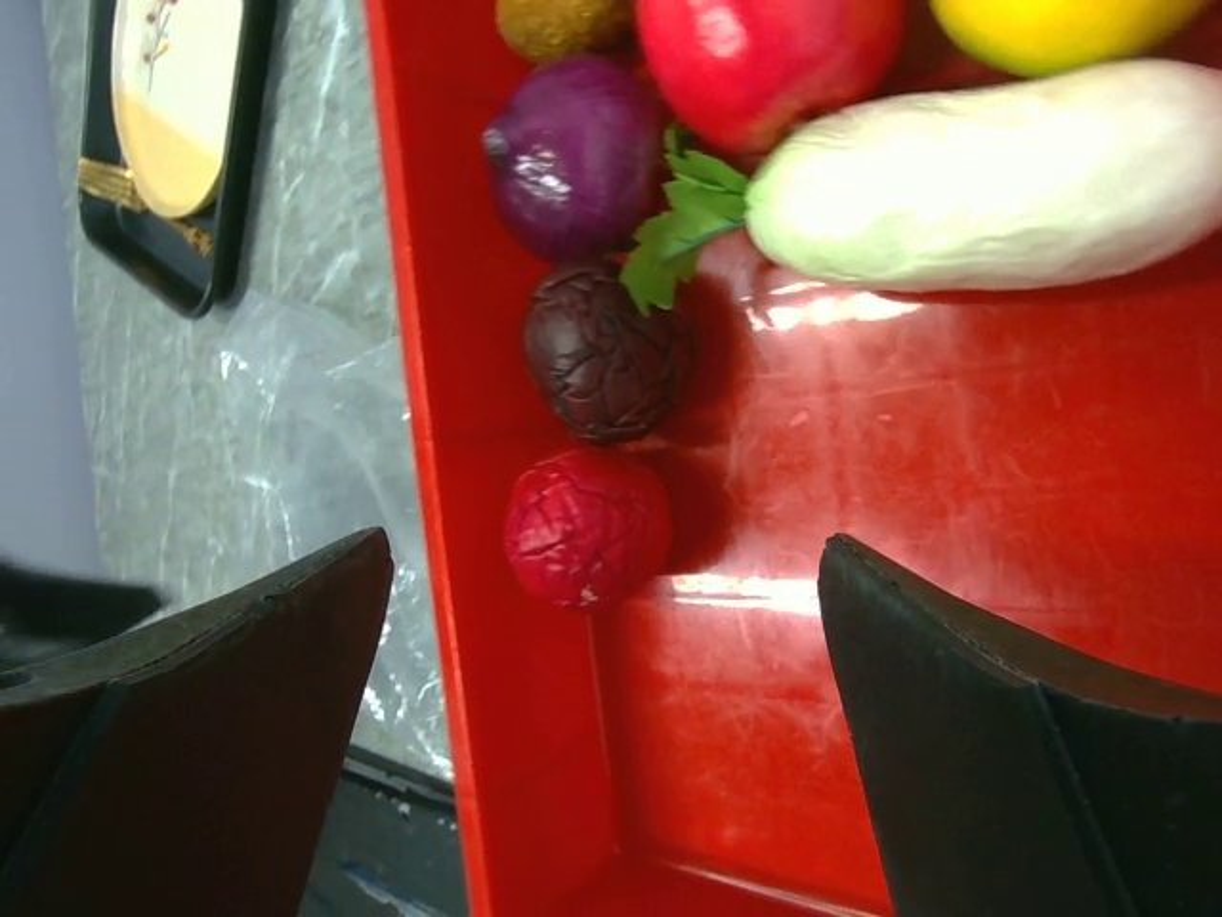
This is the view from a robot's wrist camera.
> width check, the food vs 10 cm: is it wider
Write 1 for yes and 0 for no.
0
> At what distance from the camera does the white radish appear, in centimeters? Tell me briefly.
I'd estimate 18.7 cm.
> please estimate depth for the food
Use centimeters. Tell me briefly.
About 26.6 cm.
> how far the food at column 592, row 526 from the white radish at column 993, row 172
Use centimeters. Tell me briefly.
~16.2 cm
